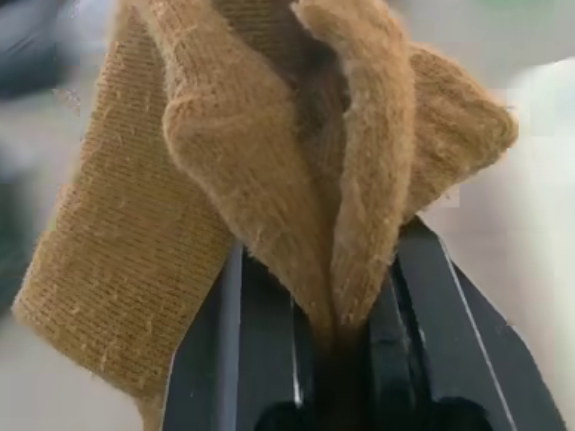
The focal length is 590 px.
Give me the depth of the surface at 427,236. Measure in inches. Tell me briefly.
Answer:
Around 3.1 inches.
In three-dimensional space, how far apart are the surface at 381,65 and the surface at 377,222? Measure in inches. Answer in a sentence.
Answer:
The distance is about 0.7 inches.
Please report the distance between the lens and the surface at 180,373. Measure in inches. Answer in a sentence.
Answer:
It's roughly 2.4 inches from the lens.
From the camera's point of view, is the surface at 282,182 more than 1 inch away?
Answer:
yes
Does the surface at 381,65 lie beyond 2 inches of the camera?
Answer:
yes
Give me the range from the camera to the surface at 409,347. Measure in inches. Answer in a sentence.
Answer:
The surface at 409,347 sits about 2.5 inches away.
